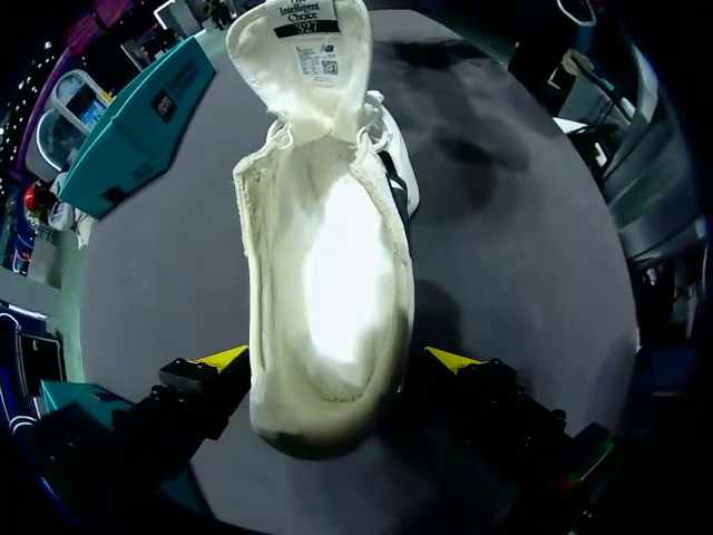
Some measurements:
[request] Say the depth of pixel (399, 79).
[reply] 0.254 m
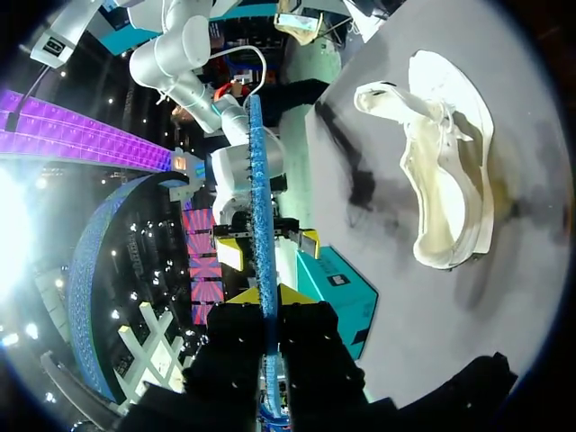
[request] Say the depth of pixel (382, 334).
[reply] 0.370 m
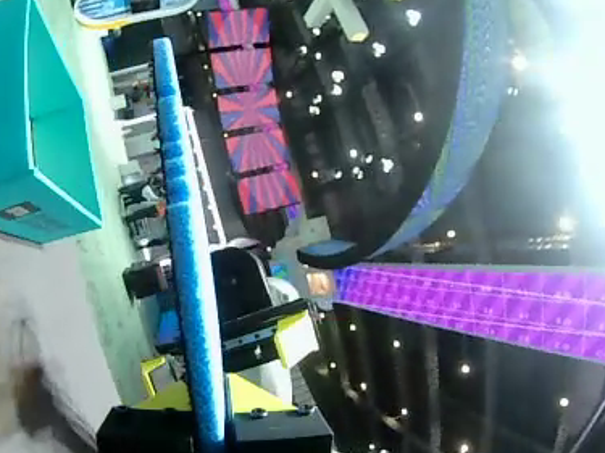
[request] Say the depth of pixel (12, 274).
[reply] 0.376 m
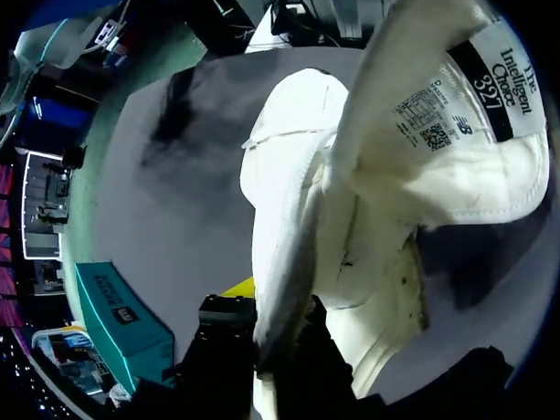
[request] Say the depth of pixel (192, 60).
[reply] 1.527 m
